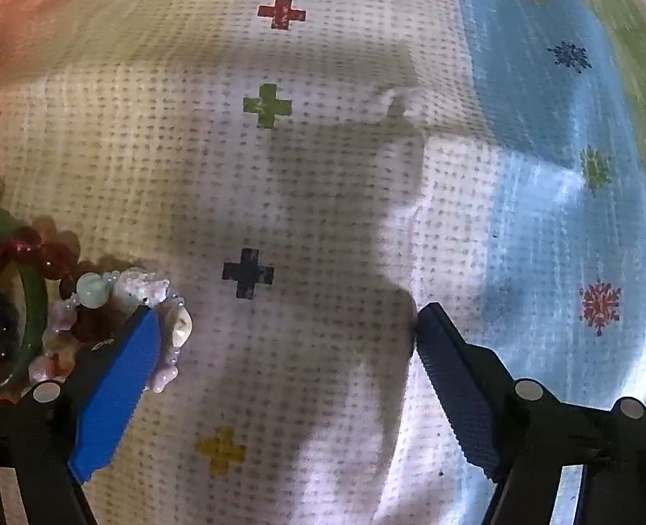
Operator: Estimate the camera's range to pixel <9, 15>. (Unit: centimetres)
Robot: 13.3 cm
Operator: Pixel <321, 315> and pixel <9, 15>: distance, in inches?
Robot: 8.9 in
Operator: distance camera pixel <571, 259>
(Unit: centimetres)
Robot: 13.5 cm
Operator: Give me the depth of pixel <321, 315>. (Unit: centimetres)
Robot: 12.1 cm
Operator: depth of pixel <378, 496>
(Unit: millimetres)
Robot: 113 mm
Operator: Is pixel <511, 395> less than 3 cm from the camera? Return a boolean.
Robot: False
